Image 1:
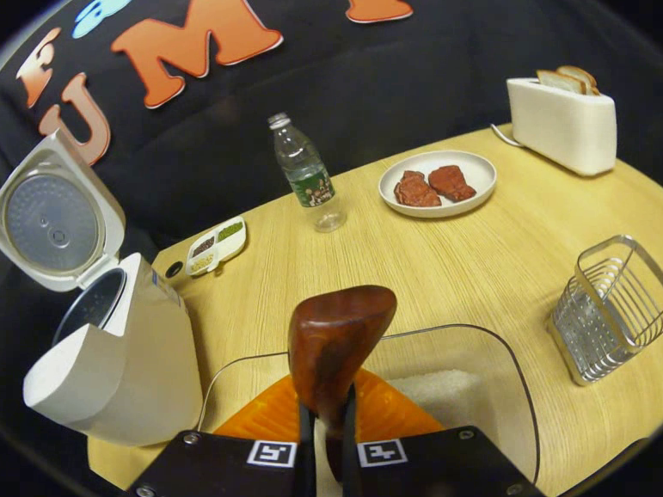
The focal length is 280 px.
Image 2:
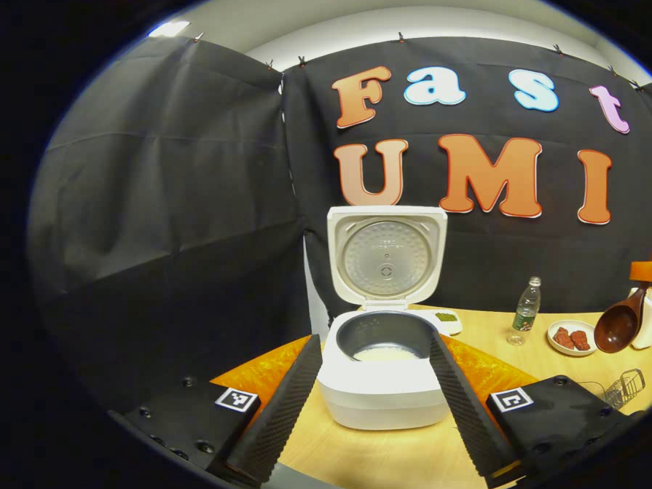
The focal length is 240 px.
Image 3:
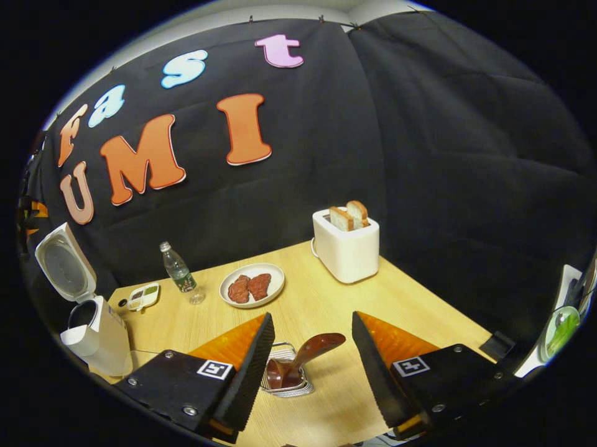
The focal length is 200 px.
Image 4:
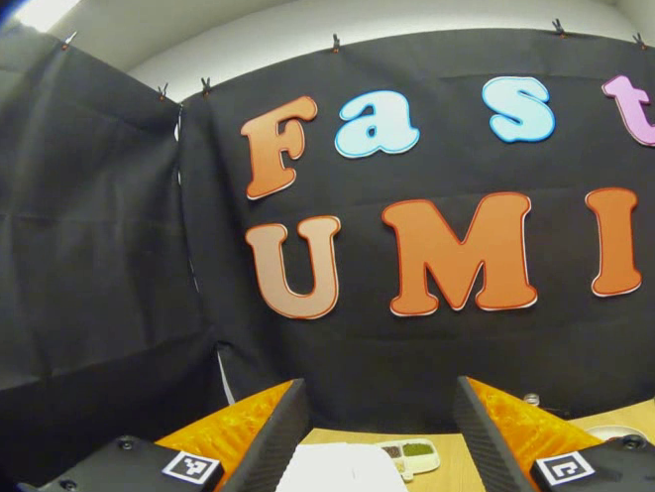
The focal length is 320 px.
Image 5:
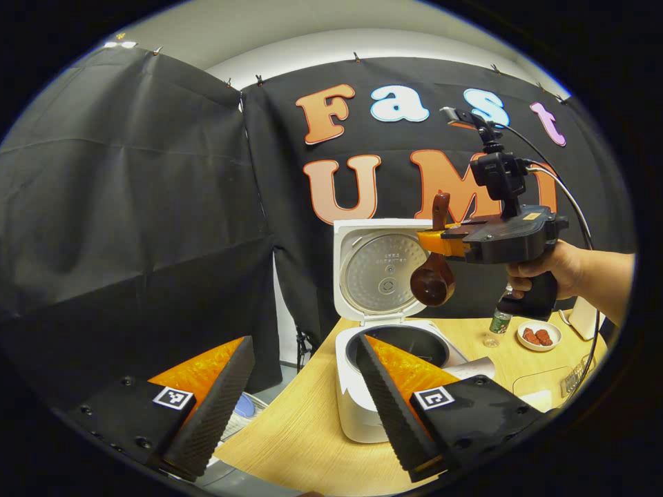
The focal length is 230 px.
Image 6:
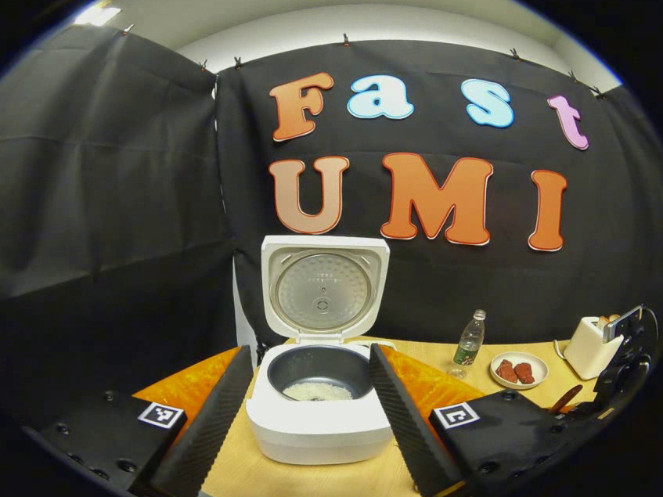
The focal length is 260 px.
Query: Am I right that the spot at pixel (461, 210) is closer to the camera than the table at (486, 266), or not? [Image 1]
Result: No.
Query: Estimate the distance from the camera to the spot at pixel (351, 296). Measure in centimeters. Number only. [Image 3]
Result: 44.2
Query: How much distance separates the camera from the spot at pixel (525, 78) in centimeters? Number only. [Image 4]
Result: 63.0
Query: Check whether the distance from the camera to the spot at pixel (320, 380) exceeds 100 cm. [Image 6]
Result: No.
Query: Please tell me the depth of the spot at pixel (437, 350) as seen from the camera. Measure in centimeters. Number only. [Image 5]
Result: 38.2
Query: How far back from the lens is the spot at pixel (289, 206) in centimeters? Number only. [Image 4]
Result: 95.1
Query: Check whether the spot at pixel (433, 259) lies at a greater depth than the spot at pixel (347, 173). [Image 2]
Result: No.
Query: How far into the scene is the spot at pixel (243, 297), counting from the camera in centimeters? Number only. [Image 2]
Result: 85.4
